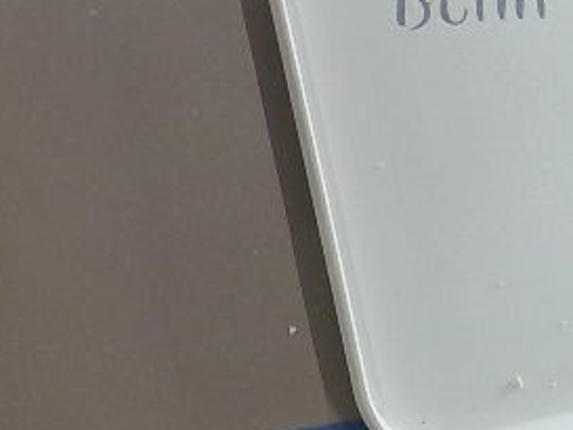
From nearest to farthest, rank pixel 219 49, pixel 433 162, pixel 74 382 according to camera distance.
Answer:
1. pixel 74 382
2. pixel 219 49
3. pixel 433 162

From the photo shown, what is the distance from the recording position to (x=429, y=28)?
1.422ft

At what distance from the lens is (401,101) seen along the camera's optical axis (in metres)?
0.418

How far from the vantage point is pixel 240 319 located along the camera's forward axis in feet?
1.200

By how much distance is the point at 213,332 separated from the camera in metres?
0.360

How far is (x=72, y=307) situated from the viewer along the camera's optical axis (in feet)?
1.117

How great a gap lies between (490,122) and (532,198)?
0.120 ft

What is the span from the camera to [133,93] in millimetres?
370

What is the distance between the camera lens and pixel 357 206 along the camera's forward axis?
0.398m

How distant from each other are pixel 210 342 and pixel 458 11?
0.188m

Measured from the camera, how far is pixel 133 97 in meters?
0.370

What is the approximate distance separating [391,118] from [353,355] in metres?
0.103

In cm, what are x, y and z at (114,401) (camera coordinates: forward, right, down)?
(33.8, -6.0, 6.6)

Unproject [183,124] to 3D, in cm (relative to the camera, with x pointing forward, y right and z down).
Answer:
(37.6, -4.0, -3.5)

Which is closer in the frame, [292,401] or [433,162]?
[292,401]

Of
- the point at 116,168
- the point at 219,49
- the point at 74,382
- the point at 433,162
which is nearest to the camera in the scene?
the point at 74,382

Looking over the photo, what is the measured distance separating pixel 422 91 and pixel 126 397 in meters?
0.182

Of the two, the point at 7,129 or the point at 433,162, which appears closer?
the point at 7,129

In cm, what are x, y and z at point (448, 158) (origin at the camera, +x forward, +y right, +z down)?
(42.1, 6.6, -2.3)

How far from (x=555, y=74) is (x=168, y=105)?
182 mm

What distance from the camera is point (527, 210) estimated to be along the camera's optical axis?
1.417 feet

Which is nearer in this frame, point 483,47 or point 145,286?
point 145,286

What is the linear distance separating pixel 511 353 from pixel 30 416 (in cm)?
19.8
